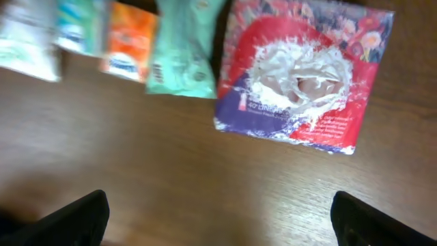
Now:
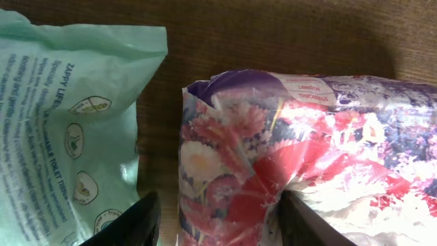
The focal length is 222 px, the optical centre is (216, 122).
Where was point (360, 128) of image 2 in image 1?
[300, 9]
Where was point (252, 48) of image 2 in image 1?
out of view
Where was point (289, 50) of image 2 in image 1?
out of view
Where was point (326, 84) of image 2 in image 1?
out of view
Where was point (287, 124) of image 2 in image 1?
[268, 5]
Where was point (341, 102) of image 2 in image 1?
out of view
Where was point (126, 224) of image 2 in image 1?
on the gripper
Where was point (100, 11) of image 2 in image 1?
out of view
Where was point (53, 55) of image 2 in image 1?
out of view
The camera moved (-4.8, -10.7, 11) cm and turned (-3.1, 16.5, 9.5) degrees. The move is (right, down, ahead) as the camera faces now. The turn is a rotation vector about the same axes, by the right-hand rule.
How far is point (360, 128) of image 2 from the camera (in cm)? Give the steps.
In image 1: (300, 9)
Lens distortion: small
Corrected for the turn = (300, 9) rotated by (3.1, -16.5, -9.5) degrees = (214, -7)
Shift in x = 214 - 360 = -146 px
Pixels from centre = 214 - 216 = -2 px
Depth = (focal length * move right - pixels from centre * move ahead) / shift = (222 * (-4.8) - (-2) * 11) / (-146) = (-1065.6 - (-22)) / (-146) = -1043.6 / (-146) = 7.1 cm
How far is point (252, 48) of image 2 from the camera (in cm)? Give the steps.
In image 1: out of view, so can't triangulate
Depth by eye ~ 11.1 cm
